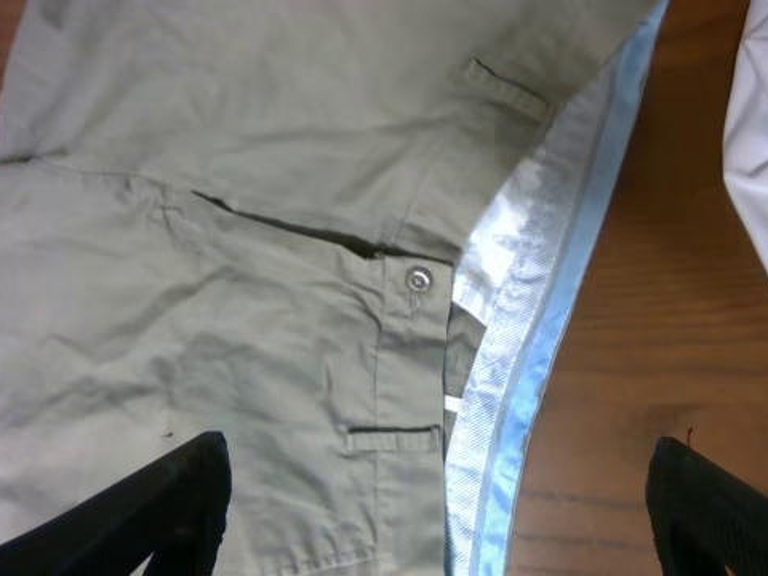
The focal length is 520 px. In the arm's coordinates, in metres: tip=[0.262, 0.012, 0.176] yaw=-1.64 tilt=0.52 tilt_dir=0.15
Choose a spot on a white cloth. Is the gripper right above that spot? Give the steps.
White cloth: at (760, 127)
Spot straight below the gripper: (482, 379)
Error right in the image ≈ 0.140 m
Error up in the image ≈ 0.129 m
Image right, in the arm's axes = (cos(yaw), sin(yaw)) = (cos(-1.64), sin(-1.64)) = (-0.069, -0.998)
Image up, in the arm's axes = (-sin(yaw), cos(yaw)) = (0.998, -0.069)
Move = error right * image right + error up * image up = 0.140 * (-0.069, -0.998) + 0.129 * (0.998, -0.069) = (0.119, -0.149) m
Goal = tip + move = (0.262, 0.012) + (0.119, -0.149) = (0.381, -0.137) m
Length of the move = sqrt(0.119^2 + (-0.149)^2) = 0.191 m
Lined up (within 0.02 m)? 0.191 >= 0.02, so no
